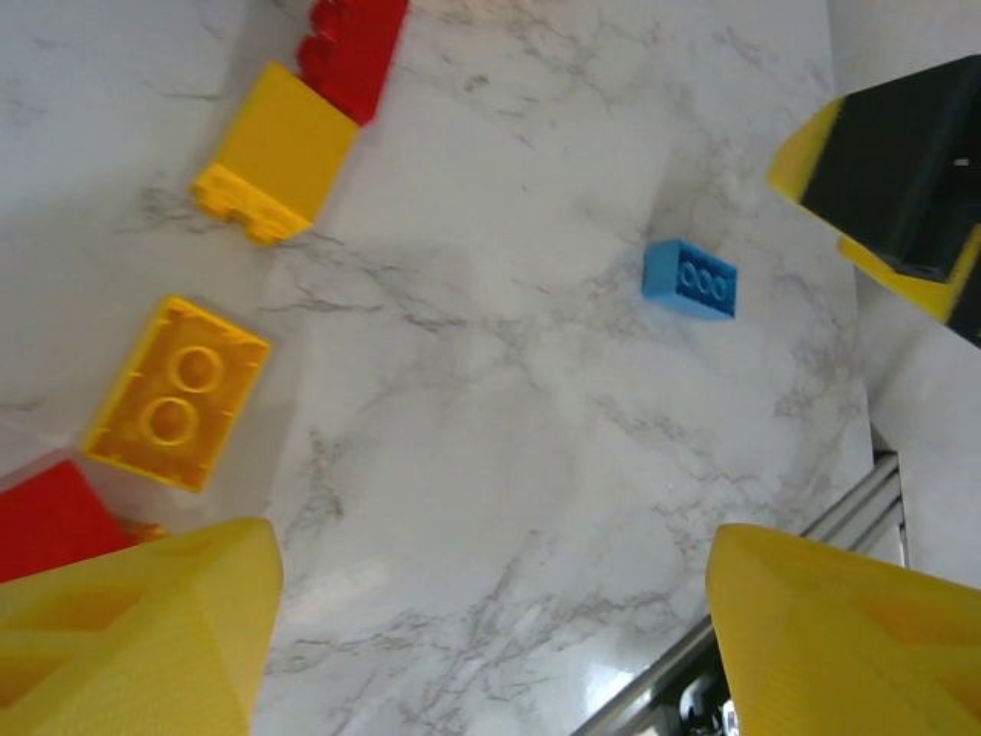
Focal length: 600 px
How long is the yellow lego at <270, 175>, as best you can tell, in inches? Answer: ~1.8 in.
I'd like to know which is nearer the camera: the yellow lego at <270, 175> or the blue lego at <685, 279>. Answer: The yellow lego.
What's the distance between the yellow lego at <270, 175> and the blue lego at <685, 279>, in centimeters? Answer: ~23.6 cm.
